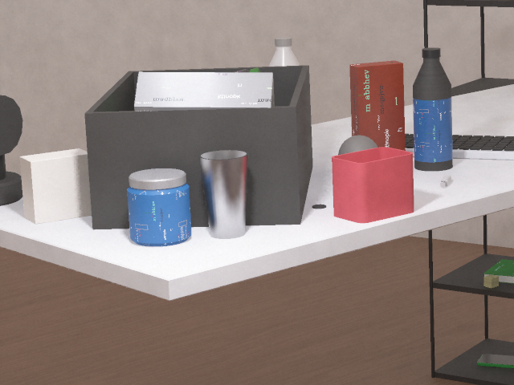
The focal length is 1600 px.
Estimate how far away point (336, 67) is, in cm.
516.2
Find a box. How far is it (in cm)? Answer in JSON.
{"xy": [55, 185], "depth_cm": 235.5}
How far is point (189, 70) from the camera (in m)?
2.64
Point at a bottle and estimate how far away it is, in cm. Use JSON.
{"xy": [432, 115], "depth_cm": 256.6}
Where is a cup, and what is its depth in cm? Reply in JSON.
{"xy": [225, 192], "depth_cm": 219.6}
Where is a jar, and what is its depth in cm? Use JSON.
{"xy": [159, 207], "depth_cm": 217.4}
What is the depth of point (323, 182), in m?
2.54
